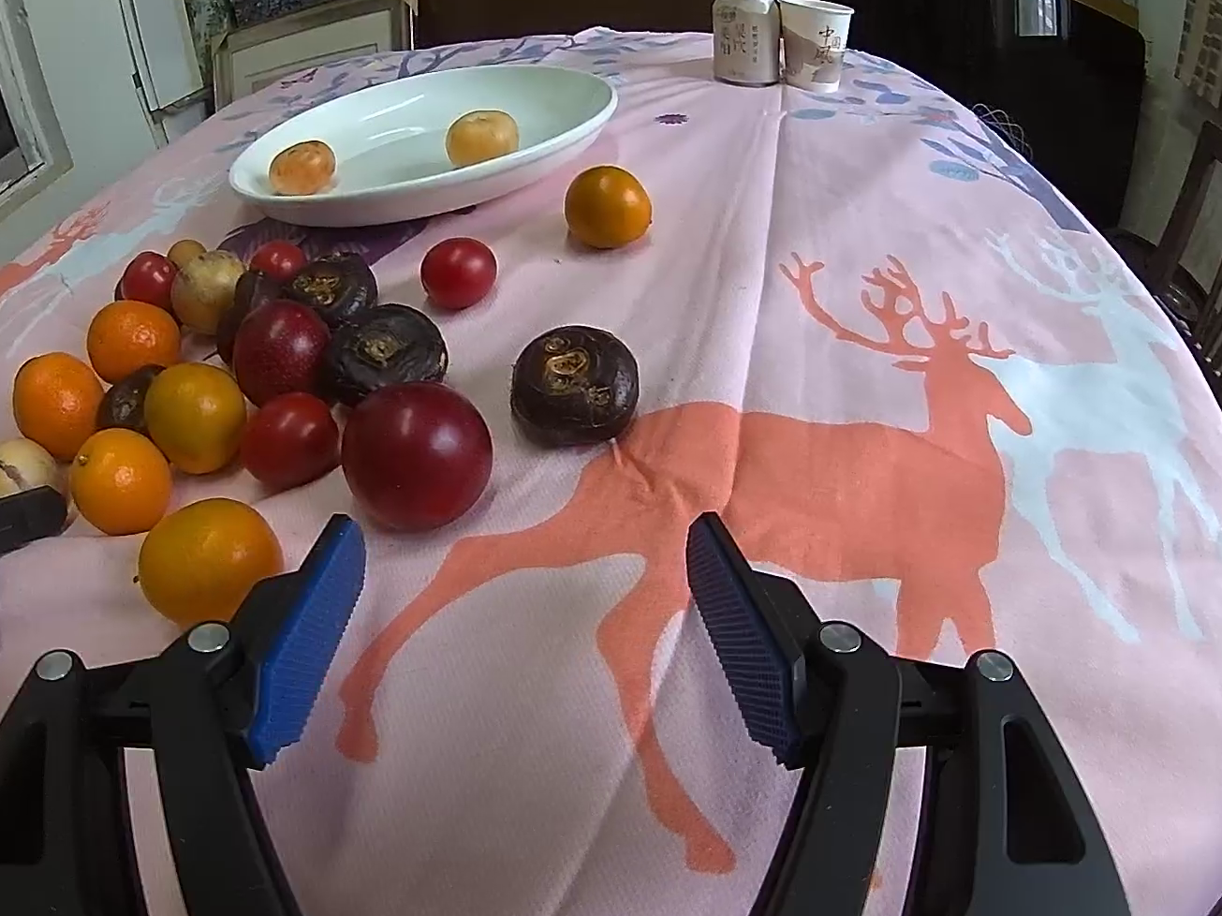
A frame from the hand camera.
[request] If depth is the z coordinate along the optical axis, pointing away from the lens, is the depth of the paper cup near (813,26) higher than that of the dark red fruit near (418,449)?
[reply] yes
[request] After mirroring the image top-to-bottom, is the dark red fruit near (418,449) on the right or left side?
[reply] left
[request] Suppose something hits the paper cup near (813,26) on the side opposite the dark red fruit near (418,449). Does the paper cup near (813,26) move left or right in the image?
[reply] left
[request] If a loop walks image rows from top to bottom, which of the dark red fruit near (418,449) or the drink can near (745,18) does it hit first?
[reply] the drink can
[request] Would the dark red fruit near (418,449) need a longer hook than the drink can near (745,18) to pull it in to the camera?
[reply] no
